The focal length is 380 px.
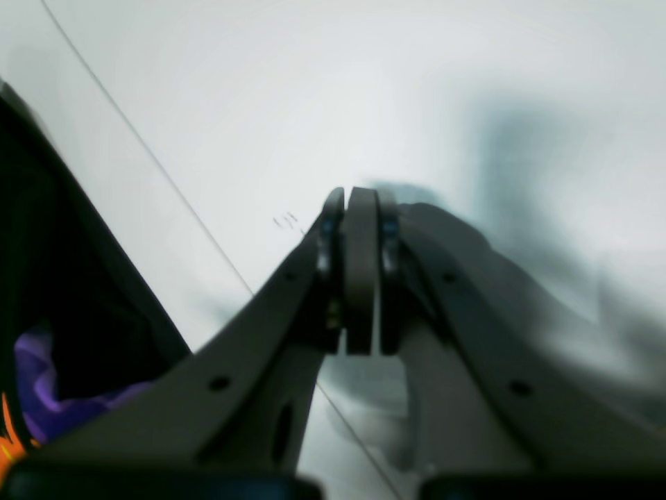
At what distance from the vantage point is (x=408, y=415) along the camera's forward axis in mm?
135

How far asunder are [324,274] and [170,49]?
12.5 cm

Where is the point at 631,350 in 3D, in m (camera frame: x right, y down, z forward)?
(0.085, 0.029, 0.100)

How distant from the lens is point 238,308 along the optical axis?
160mm

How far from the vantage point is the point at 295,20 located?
13.1cm

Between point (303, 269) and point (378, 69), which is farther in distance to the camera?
point (378, 69)

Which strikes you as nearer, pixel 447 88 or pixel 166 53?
pixel 447 88

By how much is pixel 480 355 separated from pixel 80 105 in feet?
0.666

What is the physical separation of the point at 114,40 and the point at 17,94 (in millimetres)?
73

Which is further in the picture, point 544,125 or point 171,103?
point 171,103

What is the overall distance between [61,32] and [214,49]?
0.088m

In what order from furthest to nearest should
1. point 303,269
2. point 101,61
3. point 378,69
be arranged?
point 101,61, point 378,69, point 303,269

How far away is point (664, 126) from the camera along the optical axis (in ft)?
0.294

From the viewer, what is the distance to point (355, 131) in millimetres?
127

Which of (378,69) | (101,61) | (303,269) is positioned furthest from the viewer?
(101,61)

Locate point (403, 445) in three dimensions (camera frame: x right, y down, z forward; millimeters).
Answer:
(26, 72, 138)

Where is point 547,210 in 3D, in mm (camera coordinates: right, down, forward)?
(62, -11, 105)

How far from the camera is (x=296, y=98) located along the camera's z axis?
0.135 m

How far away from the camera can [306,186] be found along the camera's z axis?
139mm

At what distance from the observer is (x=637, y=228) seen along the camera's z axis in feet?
0.313

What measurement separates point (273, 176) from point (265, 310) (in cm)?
7.9

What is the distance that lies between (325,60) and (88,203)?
0.438 ft

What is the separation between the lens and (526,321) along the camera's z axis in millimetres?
112
